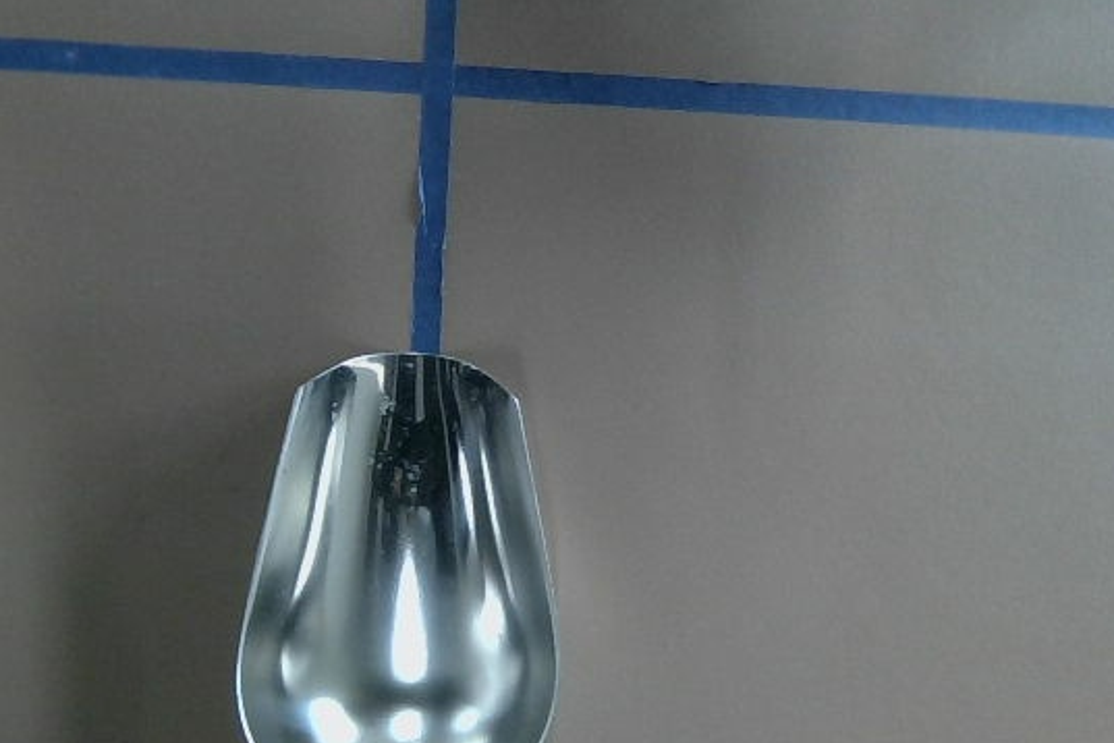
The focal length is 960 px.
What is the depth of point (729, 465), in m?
0.327
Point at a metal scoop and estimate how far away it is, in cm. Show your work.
Location: (395, 665)
Edge pixels: (241, 649), (554, 649)
Apparent span = 554 − 241 = 313 px
True span ≈ 9.8 cm
Distance from the camera = focal length × true span ÷ apparent span = 960 × 9.8 ÷ 313 = 30.1 cm
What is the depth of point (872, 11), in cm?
31.4
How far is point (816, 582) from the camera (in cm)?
33.2
